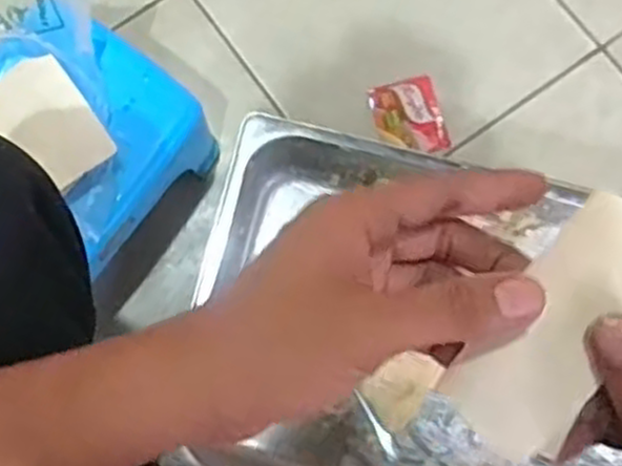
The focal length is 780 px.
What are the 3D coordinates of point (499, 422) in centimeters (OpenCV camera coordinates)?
(6.7, 6.9, 31.1)

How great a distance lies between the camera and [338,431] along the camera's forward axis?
749mm

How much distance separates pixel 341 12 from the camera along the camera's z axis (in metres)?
0.803

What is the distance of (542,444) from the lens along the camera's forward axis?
0.304 metres

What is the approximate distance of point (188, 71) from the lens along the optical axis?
77.4 centimetres

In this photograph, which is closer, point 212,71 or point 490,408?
point 490,408

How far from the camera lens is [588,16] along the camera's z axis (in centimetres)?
83.4

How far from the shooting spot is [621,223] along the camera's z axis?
0.978ft

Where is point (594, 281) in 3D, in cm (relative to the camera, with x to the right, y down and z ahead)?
(9.8, 1.6, 30.0)

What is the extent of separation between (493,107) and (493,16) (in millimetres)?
96

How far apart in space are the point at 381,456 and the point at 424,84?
1.170ft

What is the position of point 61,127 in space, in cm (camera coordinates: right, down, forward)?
(-18.9, -8.0, 56.7)

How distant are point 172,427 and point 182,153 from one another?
0.395 metres

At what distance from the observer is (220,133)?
76.5cm

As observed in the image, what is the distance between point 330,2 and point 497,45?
171 millimetres

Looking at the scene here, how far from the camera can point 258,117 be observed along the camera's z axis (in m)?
0.721

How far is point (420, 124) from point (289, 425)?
0.315 meters

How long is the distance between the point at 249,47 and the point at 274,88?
5.1cm

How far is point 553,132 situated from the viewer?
0.809 meters

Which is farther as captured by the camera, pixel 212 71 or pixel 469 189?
pixel 212 71
